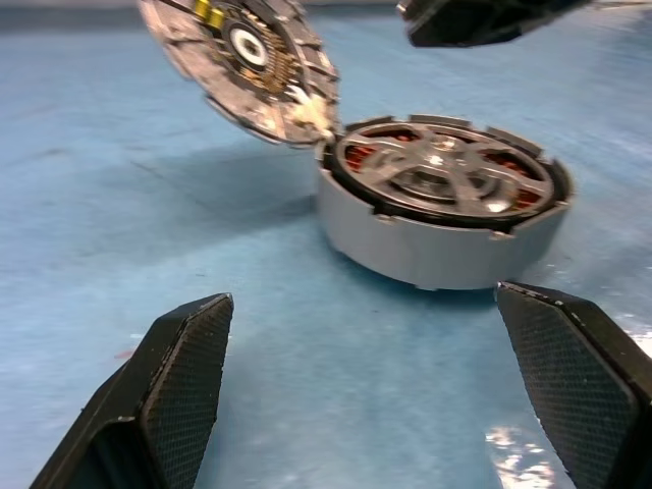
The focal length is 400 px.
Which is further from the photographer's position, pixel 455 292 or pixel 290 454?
pixel 455 292

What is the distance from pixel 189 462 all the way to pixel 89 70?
0.348m

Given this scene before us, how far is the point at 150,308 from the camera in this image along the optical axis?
13.6 cm

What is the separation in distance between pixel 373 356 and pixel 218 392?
4.8 centimetres

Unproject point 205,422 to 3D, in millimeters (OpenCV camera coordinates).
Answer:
(-28, 40, 90)

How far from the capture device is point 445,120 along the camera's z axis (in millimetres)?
181

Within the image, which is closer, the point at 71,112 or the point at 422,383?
the point at 422,383

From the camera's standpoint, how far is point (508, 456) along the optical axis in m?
0.103

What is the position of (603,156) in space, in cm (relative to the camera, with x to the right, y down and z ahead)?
(17.8, -5.8, 25.4)

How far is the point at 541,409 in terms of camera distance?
0.085 metres

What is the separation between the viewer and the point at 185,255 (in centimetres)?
15.7

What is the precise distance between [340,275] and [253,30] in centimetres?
10.1

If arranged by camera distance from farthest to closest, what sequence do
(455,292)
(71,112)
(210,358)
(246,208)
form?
(71,112)
(246,208)
(455,292)
(210,358)

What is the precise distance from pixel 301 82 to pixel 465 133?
0.242ft

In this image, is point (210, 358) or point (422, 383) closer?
point (210, 358)

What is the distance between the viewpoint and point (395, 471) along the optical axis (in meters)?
0.099

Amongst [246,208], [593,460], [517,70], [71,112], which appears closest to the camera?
[593,460]

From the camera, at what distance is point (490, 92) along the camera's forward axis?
0.335 m

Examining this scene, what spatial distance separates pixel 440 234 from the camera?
0.124 metres

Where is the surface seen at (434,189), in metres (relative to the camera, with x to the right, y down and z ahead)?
(0.037, -0.019, 0.138)

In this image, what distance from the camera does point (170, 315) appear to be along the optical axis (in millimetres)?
88

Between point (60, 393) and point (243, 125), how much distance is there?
9.7 centimetres

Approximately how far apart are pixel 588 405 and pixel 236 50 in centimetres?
15.1
